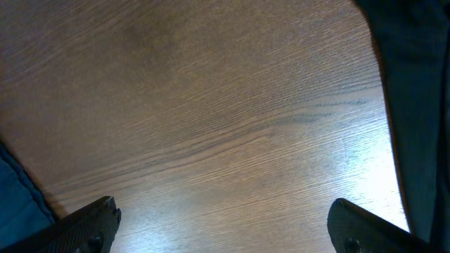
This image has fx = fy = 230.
- Which direction and how far sideways to align the fingertips with the black garment located at <410, 23>?
A. right: 16 centimeters B. left: 16 centimeters
- A
- After a 31 centimeters push forward along its pointing axis, is the end effector still shy of the black garment located at <410, 23>?
A. No B. Yes
- A
- Fingertips to the navy garment located at <25, 213>: how far?
A. 73 centimeters B. 138 centimeters C. 38 centimeters
- C
- in my own camera frame should I move up or down so I'm pointing straight at the black garment located at <410, 23>
A. up B. down
- A
